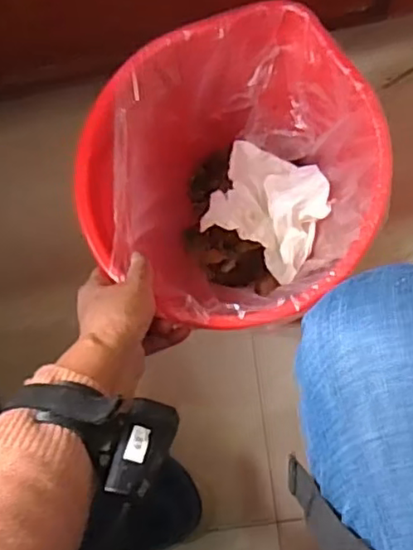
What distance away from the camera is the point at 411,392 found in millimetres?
301

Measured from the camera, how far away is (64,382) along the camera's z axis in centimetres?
41.2

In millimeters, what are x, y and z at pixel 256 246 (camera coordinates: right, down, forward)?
(56, -28, 667)

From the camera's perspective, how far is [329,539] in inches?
14.12

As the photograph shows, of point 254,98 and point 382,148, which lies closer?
point 382,148

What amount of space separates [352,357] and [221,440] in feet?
1.646

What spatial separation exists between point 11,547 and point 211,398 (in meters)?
0.530

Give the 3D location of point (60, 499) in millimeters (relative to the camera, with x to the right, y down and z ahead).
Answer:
(-82, 130, 356)

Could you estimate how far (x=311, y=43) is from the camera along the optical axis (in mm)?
563

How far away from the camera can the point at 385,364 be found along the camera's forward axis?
1.000ft

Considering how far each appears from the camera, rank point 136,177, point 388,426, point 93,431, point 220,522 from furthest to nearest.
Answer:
1. point 220,522
2. point 136,177
3. point 93,431
4. point 388,426

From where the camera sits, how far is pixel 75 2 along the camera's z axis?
633mm

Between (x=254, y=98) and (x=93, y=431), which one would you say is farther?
(x=254, y=98)

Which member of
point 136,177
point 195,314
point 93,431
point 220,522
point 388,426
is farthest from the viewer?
point 220,522

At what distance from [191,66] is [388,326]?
372 millimetres

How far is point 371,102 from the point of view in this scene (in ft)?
1.734

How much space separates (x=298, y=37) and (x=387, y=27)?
29.5cm

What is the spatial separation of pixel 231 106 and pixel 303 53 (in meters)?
0.115

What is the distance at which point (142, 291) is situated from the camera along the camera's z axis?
1.637 feet

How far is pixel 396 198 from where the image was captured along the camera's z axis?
82.6cm

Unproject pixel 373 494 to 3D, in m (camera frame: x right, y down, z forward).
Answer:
(0.092, 0.121, 0.321)

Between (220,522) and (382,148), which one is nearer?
(382,148)

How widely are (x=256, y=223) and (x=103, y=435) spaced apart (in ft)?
1.131
